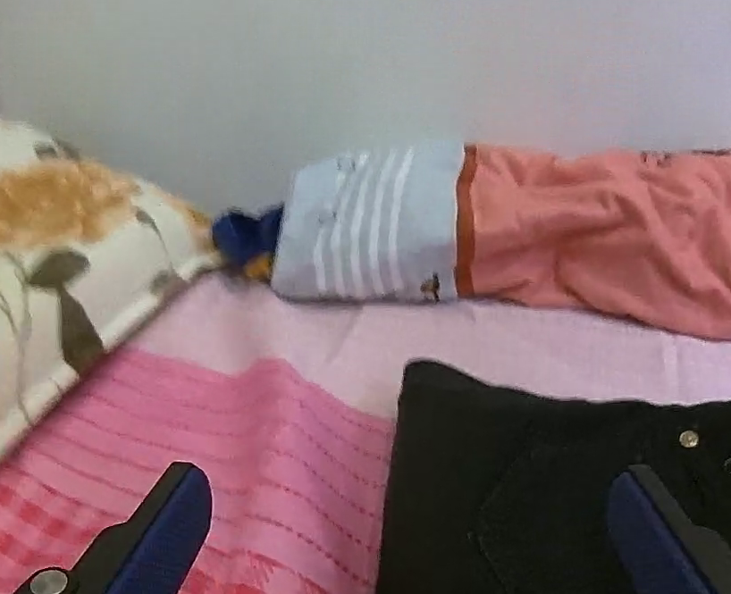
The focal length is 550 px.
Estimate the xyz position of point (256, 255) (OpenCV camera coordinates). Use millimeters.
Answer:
(-92, -35, 457)

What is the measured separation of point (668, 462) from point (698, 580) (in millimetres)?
193

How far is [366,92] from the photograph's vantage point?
0.533m

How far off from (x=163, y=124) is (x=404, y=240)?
1.237ft

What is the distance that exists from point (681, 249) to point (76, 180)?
515 millimetres

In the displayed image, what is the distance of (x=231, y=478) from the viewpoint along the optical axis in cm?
28.8

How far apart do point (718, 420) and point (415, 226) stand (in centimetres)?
25.5

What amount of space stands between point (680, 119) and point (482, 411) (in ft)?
1.259

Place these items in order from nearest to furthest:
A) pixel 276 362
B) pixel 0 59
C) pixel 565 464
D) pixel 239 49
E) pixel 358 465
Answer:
pixel 565 464
pixel 358 465
pixel 276 362
pixel 239 49
pixel 0 59

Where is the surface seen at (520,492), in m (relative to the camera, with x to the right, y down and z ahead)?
(0.068, 0.087, 0.226)

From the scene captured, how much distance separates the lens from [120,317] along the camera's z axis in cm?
38.4

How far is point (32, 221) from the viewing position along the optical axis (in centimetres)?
37.8

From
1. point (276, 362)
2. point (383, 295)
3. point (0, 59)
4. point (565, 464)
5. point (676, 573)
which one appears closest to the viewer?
point (676, 573)

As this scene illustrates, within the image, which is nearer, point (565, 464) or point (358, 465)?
point (565, 464)

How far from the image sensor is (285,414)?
0.979 ft

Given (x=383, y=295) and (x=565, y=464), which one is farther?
(x=383, y=295)

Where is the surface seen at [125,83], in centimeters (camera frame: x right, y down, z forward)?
(-29.9, -26.3, 59.7)

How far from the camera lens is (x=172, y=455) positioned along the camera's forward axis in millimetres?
309

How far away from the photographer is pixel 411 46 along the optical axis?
1.634 ft

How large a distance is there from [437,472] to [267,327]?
21.3 cm

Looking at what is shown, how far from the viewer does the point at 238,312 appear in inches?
16.95

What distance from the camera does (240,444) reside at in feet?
1.004

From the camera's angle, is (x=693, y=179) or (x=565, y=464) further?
(x=693, y=179)
